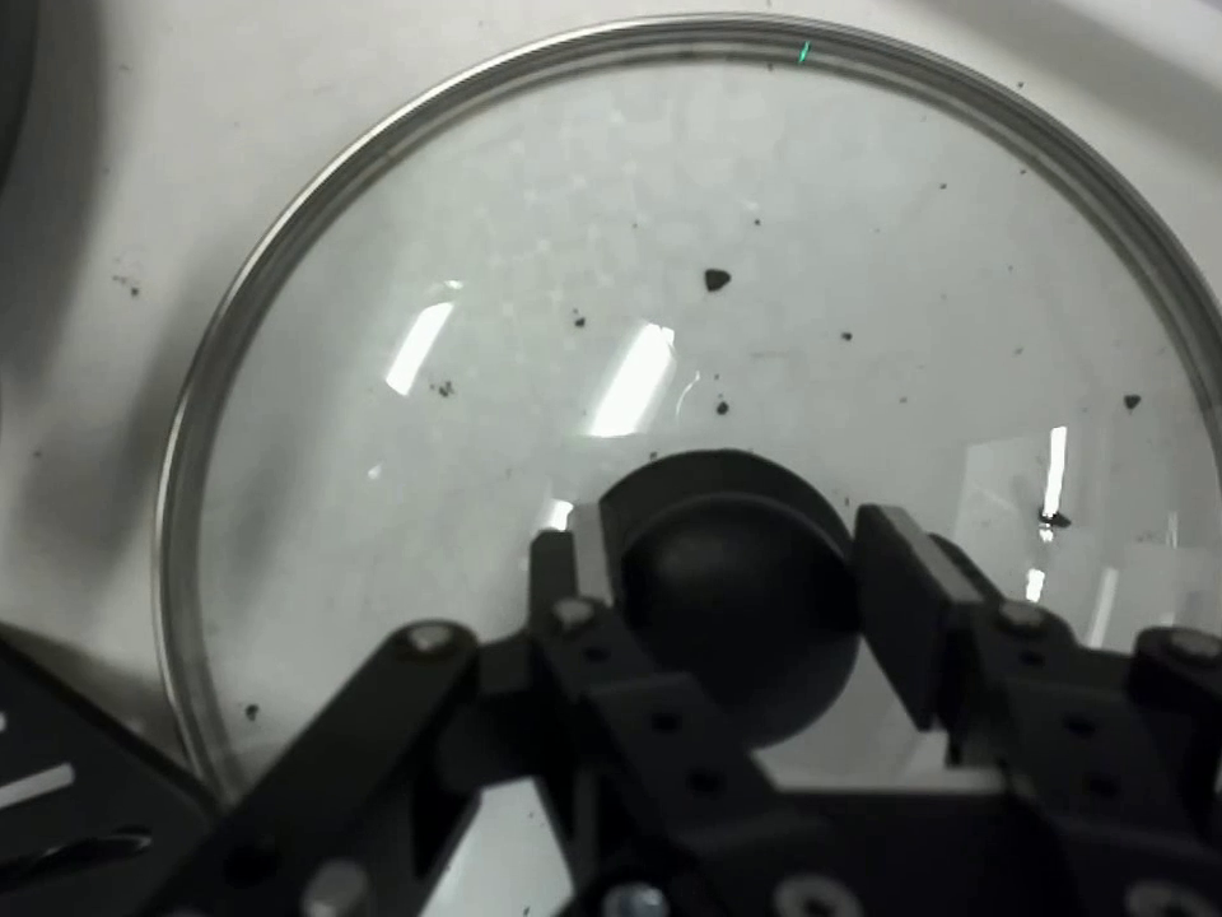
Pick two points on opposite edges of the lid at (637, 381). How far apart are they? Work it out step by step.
True size ≈ 24.1 cm
Edge pixels: (169, 445), (1215, 304)
Size in the image = √((1215 - 169)² + (445 - 304)²) = 1055 px
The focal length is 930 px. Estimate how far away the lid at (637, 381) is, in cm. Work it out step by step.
Depth = focal length × true size / size in the image = 930 × 24.1 / 1055 = 21.2 cm
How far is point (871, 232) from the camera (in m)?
0.216
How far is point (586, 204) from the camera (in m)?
0.219
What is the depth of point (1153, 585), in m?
0.214
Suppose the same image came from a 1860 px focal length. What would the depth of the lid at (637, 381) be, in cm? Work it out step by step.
Depth = focal length × true size / size in the image = 1860 × 24.1 / 1055 = 42.5 cm
